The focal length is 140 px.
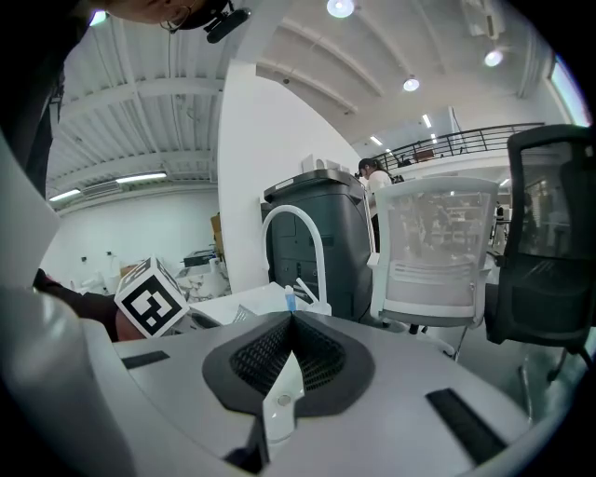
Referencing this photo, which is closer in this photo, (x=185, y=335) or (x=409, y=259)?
(x=185, y=335)

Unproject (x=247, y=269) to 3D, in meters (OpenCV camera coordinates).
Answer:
(-0.288, 0.163, 0.866)

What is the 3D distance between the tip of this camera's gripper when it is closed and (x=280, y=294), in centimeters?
53.1

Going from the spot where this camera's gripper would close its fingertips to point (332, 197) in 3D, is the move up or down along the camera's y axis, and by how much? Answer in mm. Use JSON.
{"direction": "up", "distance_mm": 259}

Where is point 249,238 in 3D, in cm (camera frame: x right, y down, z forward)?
(-27.3, -3.8, 86.3)

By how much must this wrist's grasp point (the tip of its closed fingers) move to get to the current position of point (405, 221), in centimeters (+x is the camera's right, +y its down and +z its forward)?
(40.6, -13.4, 31.0)

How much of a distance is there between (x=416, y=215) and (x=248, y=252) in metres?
0.87

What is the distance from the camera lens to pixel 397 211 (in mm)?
419

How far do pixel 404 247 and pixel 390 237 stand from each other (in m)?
0.07

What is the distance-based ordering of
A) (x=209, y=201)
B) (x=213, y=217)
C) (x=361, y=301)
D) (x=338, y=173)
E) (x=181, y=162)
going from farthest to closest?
(x=209, y=201)
(x=181, y=162)
(x=213, y=217)
(x=361, y=301)
(x=338, y=173)

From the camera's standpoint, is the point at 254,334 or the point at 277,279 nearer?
the point at 254,334

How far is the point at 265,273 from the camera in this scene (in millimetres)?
927

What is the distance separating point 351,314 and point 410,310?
0.907 ft

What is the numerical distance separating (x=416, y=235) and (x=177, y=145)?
138.46 inches

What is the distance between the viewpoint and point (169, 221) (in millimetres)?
2956

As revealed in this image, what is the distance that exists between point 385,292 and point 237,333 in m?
0.61

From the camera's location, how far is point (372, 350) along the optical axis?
0.169 ft

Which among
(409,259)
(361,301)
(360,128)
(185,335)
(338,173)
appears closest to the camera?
(185,335)

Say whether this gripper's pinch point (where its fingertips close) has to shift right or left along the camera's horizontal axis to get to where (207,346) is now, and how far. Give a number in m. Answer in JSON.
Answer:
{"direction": "left", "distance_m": 0.036}

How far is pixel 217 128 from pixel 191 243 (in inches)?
111.81

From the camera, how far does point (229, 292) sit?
1080mm

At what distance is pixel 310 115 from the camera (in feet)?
6.86

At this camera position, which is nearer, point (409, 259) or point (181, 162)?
point (409, 259)

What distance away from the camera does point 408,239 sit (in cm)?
43.4

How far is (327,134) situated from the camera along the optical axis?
2301mm

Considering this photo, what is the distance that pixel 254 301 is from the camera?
59.1 centimetres

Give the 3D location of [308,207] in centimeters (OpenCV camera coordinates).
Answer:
(7.8, -17.9, 66.7)
